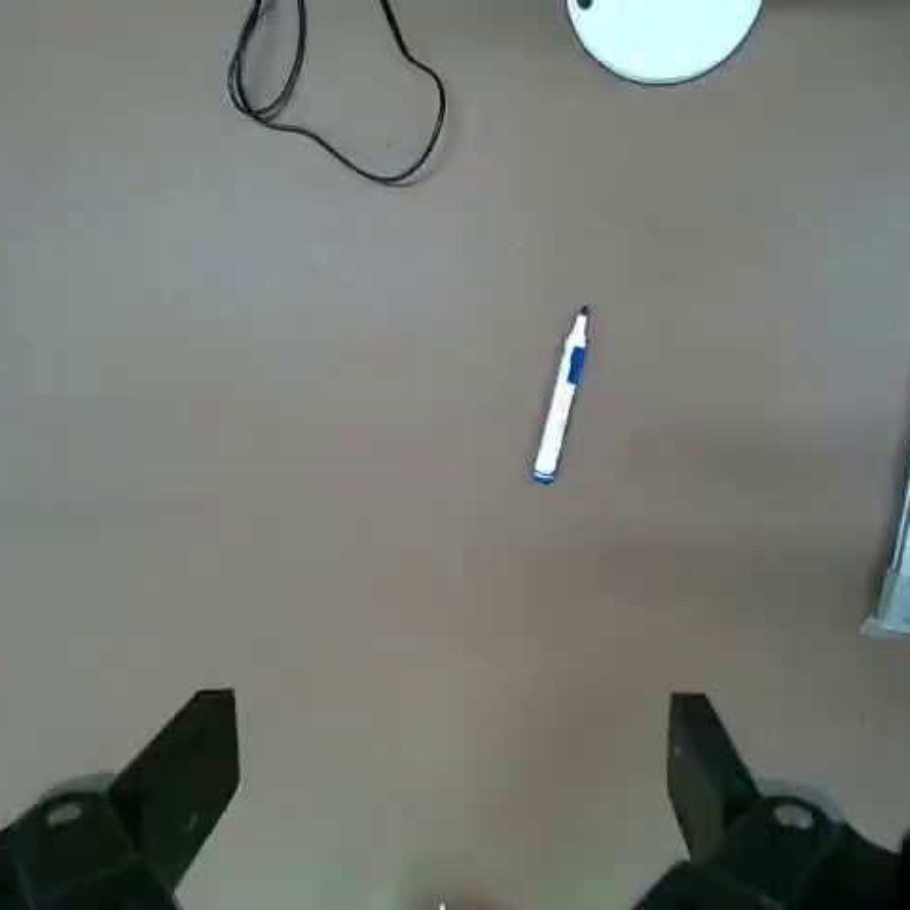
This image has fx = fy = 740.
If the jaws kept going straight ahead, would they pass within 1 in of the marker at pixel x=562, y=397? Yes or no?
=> No.
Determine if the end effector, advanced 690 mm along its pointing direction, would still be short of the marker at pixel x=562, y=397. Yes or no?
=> No.
